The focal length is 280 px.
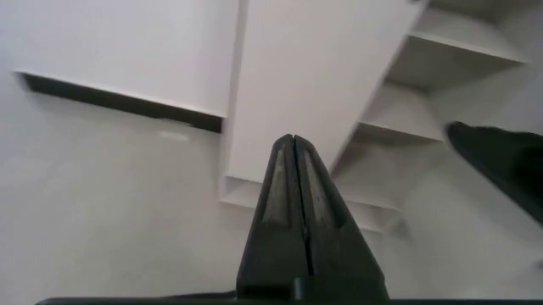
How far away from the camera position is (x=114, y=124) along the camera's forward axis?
0.803 m

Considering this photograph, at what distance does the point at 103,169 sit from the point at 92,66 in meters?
0.294

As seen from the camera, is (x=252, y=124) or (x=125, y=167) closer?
(x=252, y=124)

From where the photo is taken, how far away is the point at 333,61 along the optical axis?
0.411 m

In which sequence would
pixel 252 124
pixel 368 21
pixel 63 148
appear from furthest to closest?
pixel 63 148 → pixel 252 124 → pixel 368 21

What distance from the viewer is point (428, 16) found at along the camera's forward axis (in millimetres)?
454

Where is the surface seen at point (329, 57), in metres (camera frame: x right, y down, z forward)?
(0.086, -0.146, 0.407)

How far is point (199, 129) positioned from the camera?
2.845 ft

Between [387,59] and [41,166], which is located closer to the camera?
[387,59]

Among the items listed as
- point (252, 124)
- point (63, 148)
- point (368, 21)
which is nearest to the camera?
point (368, 21)

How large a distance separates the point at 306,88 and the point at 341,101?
6.5 cm

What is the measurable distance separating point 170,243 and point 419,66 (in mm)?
706

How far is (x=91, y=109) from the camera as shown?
81.6 cm

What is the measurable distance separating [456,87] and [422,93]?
0.090 metres

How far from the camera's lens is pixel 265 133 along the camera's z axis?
0.531 m

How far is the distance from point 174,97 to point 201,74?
4.90 inches

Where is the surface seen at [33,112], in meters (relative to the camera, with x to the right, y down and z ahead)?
(-0.672, -0.125, 0.772)

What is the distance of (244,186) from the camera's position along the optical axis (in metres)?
0.758

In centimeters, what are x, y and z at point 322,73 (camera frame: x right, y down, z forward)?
(8.0, -12.8, 42.7)

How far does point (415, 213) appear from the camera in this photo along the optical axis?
25.81 inches

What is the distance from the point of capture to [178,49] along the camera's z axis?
27.18 inches

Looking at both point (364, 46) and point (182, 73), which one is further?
point (182, 73)

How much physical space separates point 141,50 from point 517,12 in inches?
30.69
